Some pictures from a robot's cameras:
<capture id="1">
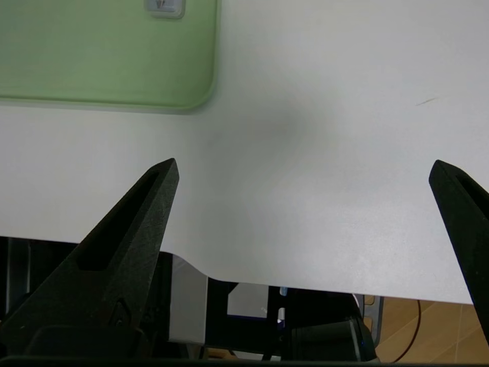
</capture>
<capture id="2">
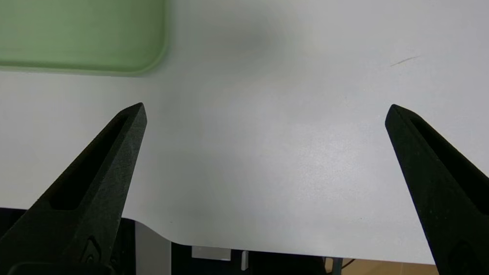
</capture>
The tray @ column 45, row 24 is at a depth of 27.2 cm.
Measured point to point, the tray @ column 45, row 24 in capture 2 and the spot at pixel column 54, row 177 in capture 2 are 14.4 cm apart.
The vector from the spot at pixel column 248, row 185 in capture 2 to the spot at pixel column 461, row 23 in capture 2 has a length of 22.6 cm.
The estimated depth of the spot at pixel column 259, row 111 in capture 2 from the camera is 28.1 cm.
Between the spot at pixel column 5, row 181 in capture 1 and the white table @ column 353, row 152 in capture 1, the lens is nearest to the white table @ column 353, row 152 in capture 1.
